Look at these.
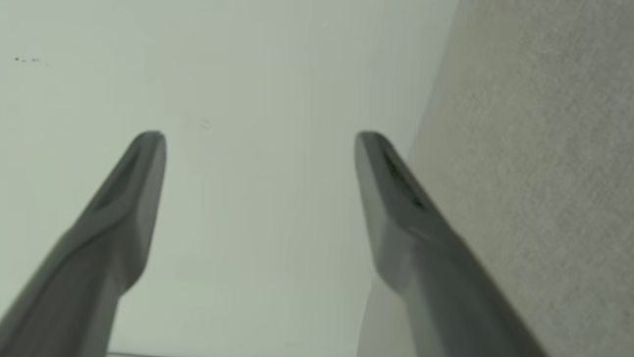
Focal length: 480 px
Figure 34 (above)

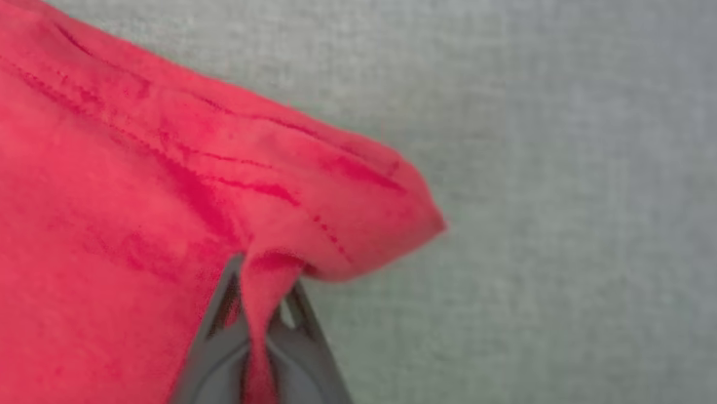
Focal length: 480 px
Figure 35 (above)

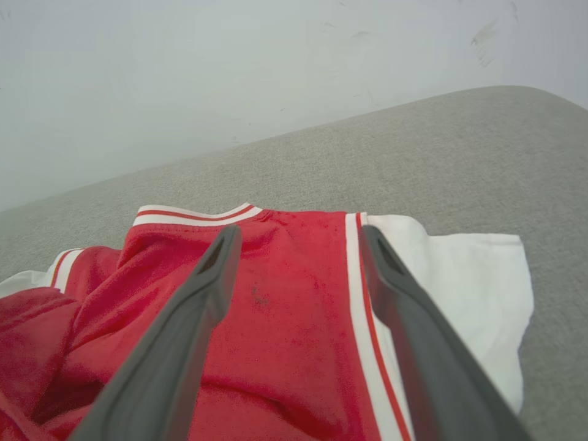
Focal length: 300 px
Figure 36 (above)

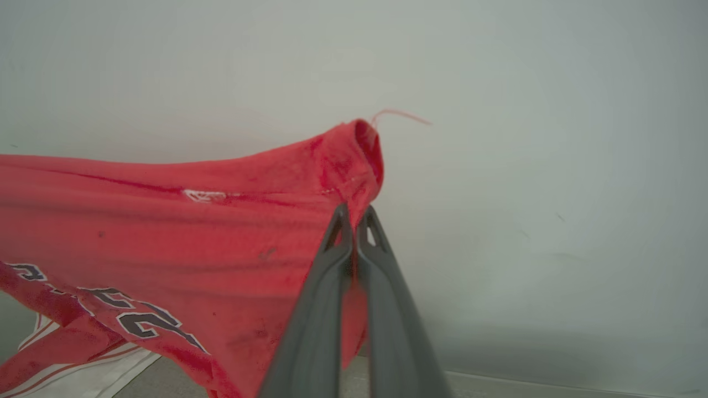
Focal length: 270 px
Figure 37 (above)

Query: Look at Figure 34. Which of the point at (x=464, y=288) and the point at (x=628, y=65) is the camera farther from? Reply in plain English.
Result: Comparing how far the point at (x=464, y=288) and the point at (x=628, y=65) are from the camera, the farther is the point at (x=628, y=65).
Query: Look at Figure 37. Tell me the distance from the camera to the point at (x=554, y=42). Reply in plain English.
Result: Relative to the camera, the point at (x=554, y=42) sits at a depth of 0.174 m.
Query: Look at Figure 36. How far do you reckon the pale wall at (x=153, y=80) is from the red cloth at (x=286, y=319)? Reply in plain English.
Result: The pale wall at (x=153, y=80) and the red cloth at (x=286, y=319) are 0.527 m apart.
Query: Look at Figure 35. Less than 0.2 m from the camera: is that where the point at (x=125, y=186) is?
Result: yes
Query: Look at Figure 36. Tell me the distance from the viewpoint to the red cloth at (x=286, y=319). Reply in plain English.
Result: The distance between the camera and the red cloth at (x=286, y=319) comes out to 0.165 m.
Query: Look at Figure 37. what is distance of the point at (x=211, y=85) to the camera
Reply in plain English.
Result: In camera coordinates, the point at (x=211, y=85) has a depth of 0.221 m.
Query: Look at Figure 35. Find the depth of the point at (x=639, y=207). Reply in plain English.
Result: The range from the camera to the point at (x=639, y=207) is 0.163 m.
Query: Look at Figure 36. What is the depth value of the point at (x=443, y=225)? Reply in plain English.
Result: From the lens, the point at (x=443, y=225) is about 0.222 m away.
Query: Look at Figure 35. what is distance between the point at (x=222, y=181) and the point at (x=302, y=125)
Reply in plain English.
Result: The 3D distance between the point at (x=222, y=181) and the point at (x=302, y=125) comes to 0.029 m.
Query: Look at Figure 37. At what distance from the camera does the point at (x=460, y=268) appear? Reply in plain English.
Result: Looking through the camera, the point at (x=460, y=268) is about 0.315 m away.
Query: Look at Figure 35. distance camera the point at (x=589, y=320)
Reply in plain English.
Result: In camera coordinates, the point at (x=589, y=320) has a depth of 0.154 m.
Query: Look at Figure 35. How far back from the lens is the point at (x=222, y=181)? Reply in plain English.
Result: The estimated depth of the point at (x=222, y=181) from the camera is 0.136 m.
